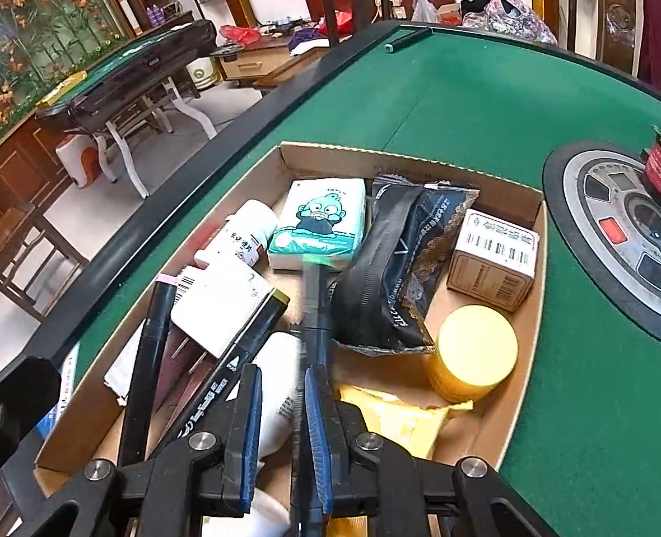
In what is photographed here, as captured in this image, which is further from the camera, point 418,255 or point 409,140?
point 409,140

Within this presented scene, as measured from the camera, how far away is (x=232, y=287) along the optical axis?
17.5cm

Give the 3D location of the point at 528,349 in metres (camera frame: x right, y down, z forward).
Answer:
(0.090, 0.034, 0.134)

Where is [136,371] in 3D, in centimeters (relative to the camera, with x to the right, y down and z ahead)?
(-9.9, 5.4, 15.3)

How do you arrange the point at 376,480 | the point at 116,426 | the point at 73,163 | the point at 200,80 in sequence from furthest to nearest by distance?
1. the point at 200,80
2. the point at 73,163
3. the point at 116,426
4. the point at 376,480

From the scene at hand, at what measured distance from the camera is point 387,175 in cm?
22.9

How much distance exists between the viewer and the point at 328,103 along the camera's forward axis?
0.367 meters

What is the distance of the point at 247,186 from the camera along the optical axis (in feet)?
0.796

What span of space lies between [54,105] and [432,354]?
1.945m

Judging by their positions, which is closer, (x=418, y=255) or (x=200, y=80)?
(x=418, y=255)

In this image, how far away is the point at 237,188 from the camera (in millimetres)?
236

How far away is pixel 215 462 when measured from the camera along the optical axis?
68mm

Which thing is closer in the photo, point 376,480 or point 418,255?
point 376,480

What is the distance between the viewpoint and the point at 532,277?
0.501ft

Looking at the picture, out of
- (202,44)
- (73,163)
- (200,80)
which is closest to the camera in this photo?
(202,44)

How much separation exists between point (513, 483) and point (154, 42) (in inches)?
75.49

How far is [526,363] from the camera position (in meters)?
0.129

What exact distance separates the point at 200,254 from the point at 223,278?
0.122ft

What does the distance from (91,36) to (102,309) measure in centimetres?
309.4

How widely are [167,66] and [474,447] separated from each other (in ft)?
5.773

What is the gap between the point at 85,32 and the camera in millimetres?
1786

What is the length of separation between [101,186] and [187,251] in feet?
7.637

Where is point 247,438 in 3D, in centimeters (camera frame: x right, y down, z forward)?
(-2.0, 4.2, 7.7)
